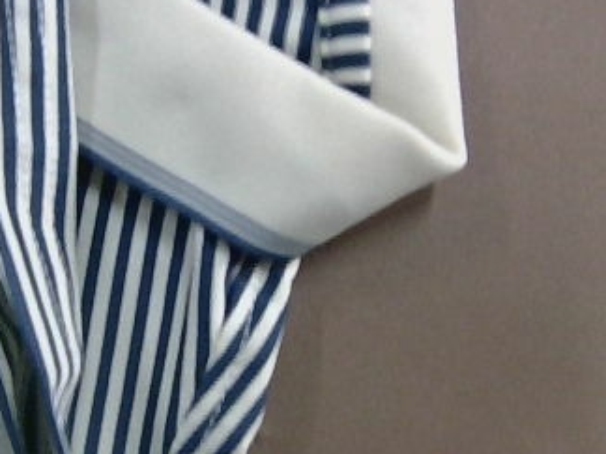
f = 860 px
Question: What depth does the camera see pixel (591, 170) at?
Answer: approx. 8.0 in

Question: What depth does the camera see pixel (556, 337) at?
Answer: approx. 7.8 in

Question: What depth does the camera see pixel (369, 311) at?
Answer: approx. 7.6 in

Question: What depth does the camera see pixel (193, 309) at?
Answer: approx. 7.2 in

Question: What depth does the camera see pixel (513, 447) at?
Answer: approx. 7.7 in

Question: What depth does the camera see pixel (242, 221) at?
Answer: approx. 7.2 in

Question: Say the depth of pixel (567, 210).
Answer: approx. 7.9 in

